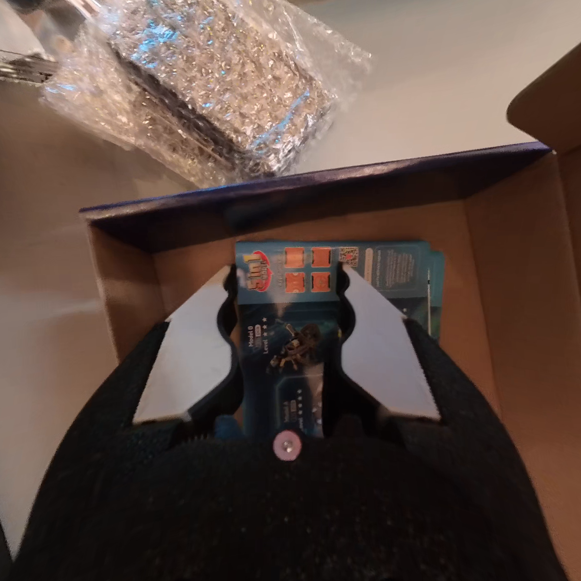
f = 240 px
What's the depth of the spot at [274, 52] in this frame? 12.9 cm
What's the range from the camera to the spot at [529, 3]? 18.3 cm
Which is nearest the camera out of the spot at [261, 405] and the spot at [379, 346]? the spot at [379, 346]
